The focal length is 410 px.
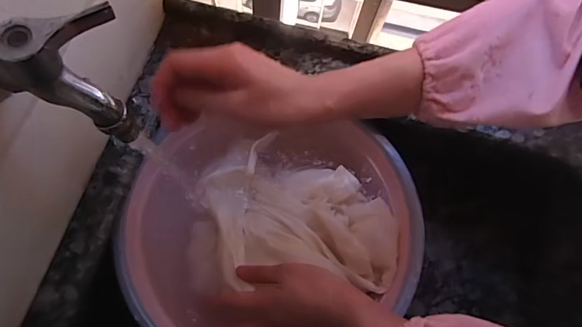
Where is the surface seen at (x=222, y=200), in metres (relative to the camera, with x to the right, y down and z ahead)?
(-0.082, 0.044, 0.483)

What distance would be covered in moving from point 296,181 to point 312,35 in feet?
0.548

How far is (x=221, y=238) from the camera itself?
465mm

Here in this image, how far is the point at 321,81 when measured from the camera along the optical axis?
315mm

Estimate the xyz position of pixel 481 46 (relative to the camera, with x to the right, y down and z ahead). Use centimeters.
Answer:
(13.2, -8.2, 29.4)

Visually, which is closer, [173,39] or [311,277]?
[311,277]

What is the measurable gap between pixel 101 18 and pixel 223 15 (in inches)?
10.02

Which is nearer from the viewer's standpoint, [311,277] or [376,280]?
[311,277]

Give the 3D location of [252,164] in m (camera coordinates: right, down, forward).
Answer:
(-0.047, 0.001, 0.491)

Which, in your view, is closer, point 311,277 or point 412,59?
point 412,59

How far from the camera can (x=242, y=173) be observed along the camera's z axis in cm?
48.8

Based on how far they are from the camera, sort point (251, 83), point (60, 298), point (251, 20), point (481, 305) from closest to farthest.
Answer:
point (251, 83), point (60, 298), point (251, 20), point (481, 305)

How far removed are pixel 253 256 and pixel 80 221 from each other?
0.596 ft

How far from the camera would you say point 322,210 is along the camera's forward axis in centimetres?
46.7

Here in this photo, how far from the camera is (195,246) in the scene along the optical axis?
0.477 m

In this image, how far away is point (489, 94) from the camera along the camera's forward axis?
0.306 m

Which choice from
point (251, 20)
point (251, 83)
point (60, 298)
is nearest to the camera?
point (251, 83)

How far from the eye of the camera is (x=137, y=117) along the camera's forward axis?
419 mm

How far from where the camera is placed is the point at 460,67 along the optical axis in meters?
0.297

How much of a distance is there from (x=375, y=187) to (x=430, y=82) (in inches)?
8.11

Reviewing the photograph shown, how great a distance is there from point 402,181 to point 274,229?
6.01 inches

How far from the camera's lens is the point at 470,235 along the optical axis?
0.548 meters

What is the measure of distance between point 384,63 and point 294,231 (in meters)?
0.220
